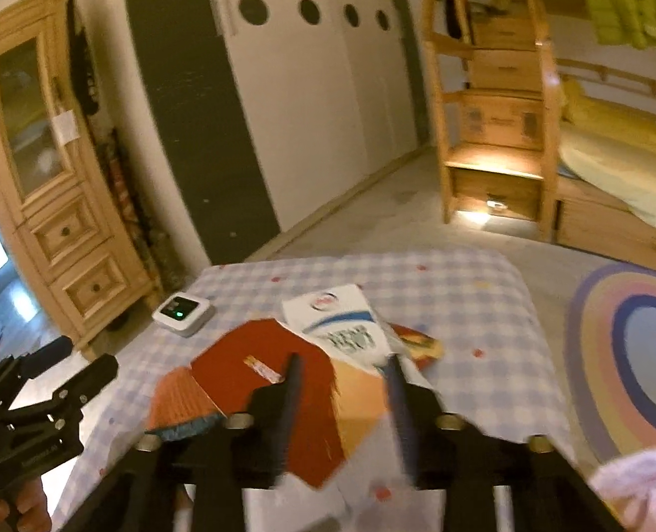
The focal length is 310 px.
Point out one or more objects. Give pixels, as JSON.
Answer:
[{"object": "pink-lined bin bag", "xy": [648, 497]}]

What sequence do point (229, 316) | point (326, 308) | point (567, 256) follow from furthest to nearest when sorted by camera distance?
point (567, 256) > point (229, 316) > point (326, 308)

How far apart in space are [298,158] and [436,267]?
1173 millimetres

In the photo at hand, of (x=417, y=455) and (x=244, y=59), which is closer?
(x=417, y=455)

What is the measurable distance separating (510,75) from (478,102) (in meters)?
0.42

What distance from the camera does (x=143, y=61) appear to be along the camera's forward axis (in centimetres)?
71.2

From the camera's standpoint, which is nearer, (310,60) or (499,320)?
(499,320)

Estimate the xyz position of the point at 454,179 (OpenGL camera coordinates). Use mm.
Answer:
(565, 401, -1269)

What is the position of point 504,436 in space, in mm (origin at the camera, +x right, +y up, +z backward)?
(121, -116, -162)

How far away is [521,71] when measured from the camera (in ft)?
3.87

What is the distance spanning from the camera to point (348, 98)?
153.0 centimetres

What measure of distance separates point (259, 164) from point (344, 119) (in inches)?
25.02

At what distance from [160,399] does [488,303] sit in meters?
0.30

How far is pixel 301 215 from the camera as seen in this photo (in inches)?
57.85

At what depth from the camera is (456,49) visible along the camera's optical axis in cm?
110.1

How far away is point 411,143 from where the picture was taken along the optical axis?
2.17 meters

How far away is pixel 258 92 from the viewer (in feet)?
3.62

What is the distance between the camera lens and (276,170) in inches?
50.71
